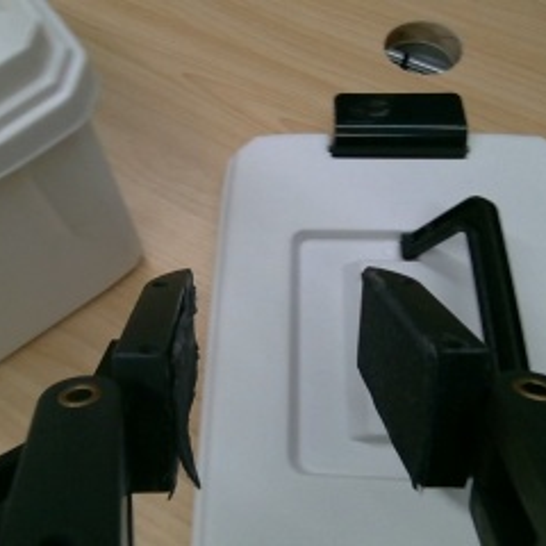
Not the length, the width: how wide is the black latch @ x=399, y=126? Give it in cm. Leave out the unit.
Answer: 3.4
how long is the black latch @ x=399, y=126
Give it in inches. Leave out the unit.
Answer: 2.6
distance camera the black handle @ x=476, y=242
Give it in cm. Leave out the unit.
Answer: 18.3
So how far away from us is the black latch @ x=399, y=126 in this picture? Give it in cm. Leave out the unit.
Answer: 25.3
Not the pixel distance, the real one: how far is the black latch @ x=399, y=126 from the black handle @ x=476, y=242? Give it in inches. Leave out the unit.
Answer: 3.7
